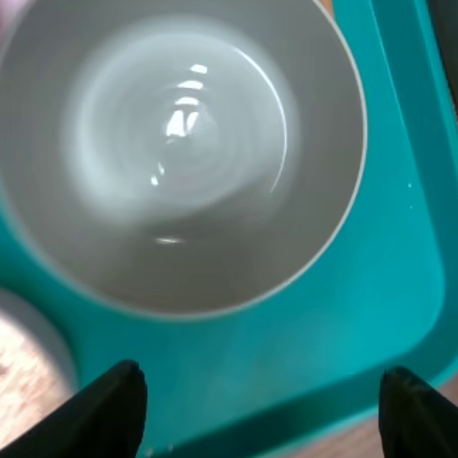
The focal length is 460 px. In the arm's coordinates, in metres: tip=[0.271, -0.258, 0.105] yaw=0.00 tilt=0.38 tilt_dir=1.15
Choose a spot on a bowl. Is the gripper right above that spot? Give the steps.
Bowl: pixel (176, 126)
Spot straight below the gripper: (231, 298)
Error right in the picture: about -0.020 m
Error up in the picture: about 0.061 m
Picture right, in the arm's axes = (cos(yaw), sin(yaw)) = (cos(0.00), sin(0.00)) = (1.000, 0.000)
Picture up, in the arm's axes = (-sin(yaw), cos(yaw)) = (0.000, 1.000)
Move = error right * picture right + error up * picture up = -0.020 * (1.000, 0.000) + 0.061 * (0.000, 1.000) = (-0.020, 0.061) m
Target = tip + move = (0.271, -0.258) + (-0.020, 0.061) = (0.251, -0.197) m
Length of the move = sqrt((-0.020)^2 + 0.061^2) = 0.064 m
Lined up (within 0.02 m)? 0.064 >= 0.02, so no
